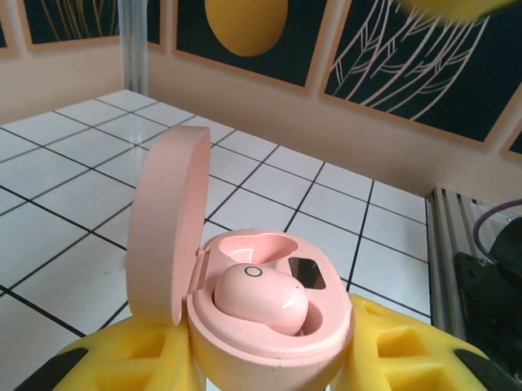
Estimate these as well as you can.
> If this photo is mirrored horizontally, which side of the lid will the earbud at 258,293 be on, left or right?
Left.
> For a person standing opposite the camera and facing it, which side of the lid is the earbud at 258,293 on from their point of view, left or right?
Left.
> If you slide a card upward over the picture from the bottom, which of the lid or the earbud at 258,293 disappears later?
The lid.
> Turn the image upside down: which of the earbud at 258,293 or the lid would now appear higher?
The earbud.
